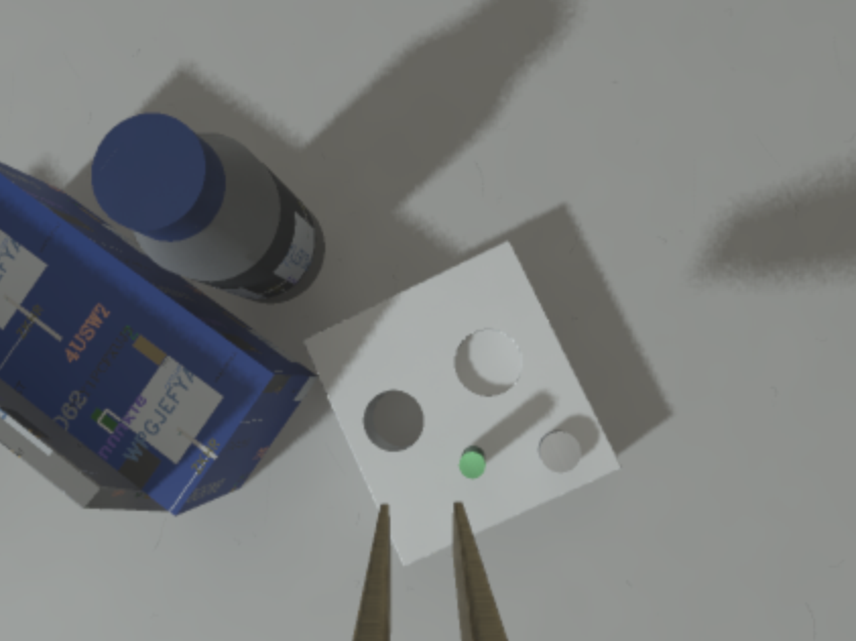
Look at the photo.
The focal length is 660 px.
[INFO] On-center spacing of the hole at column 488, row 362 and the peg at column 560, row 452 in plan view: 38 mm
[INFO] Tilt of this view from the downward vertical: 7 degrees
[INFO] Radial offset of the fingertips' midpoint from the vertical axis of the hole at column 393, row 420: 26 mm
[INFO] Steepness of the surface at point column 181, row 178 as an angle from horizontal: 0 degrees
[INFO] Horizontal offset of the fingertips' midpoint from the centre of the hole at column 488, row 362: 43 mm
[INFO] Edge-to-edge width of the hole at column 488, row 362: 23 mm
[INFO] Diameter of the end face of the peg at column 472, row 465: 8 mm
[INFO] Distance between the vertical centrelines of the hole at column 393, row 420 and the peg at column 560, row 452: 57 mm
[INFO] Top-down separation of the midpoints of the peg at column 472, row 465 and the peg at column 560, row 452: 29 mm
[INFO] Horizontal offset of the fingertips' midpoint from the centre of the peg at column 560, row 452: 41 mm
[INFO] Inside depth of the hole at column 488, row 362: 5 mm
